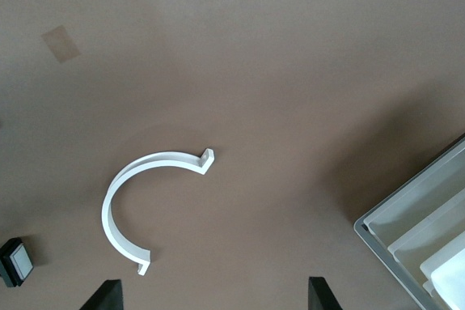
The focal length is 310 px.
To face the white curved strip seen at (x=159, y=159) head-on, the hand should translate 0.082 m left and 0.050 m up.
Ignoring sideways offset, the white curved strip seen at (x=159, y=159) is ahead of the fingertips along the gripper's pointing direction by 0.214 m.
